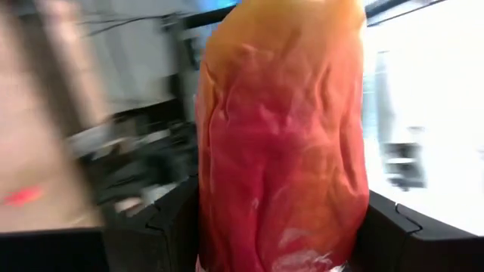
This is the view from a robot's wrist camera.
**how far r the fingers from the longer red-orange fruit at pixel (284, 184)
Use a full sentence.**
The longer red-orange fruit at pixel (284, 184) sits 48 mm from the gripper's fingertips.

